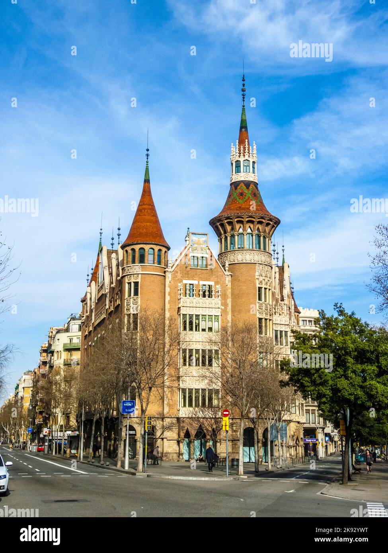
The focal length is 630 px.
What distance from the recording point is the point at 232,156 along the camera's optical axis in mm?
69875

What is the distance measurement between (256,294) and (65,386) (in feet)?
84.9

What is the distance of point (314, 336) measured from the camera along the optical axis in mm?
35156

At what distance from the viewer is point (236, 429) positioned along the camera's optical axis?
6009cm

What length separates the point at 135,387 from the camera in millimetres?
41062

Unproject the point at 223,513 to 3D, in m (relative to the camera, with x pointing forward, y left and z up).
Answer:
(16.48, -0.76, -6.18)

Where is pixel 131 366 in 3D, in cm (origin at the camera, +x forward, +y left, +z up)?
(3975, 393, -564)

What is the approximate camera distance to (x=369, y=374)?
106 feet

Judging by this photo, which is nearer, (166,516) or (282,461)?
(166,516)

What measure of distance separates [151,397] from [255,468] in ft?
60.1

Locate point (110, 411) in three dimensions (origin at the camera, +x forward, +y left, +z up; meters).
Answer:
(63.34, 8.37, -13.50)

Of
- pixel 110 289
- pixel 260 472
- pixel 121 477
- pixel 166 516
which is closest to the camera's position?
pixel 166 516

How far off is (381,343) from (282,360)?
610 cm

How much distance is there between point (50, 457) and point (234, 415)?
25113mm

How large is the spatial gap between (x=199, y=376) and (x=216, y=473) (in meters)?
19.9

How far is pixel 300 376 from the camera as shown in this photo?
112 feet

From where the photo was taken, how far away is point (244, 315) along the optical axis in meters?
62.9

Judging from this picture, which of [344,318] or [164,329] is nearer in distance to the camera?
[344,318]

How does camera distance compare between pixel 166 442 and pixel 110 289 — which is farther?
pixel 110 289

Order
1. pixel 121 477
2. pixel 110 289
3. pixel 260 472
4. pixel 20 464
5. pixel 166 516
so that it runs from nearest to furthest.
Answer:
1. pixel 166 516
2. pixel 121 477
3. pixel 260 472
4. pixel 20 464
5. pixel 110 289

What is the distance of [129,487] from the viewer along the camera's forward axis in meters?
24.7

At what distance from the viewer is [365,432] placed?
5262 cm

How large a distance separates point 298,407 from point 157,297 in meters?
22.6
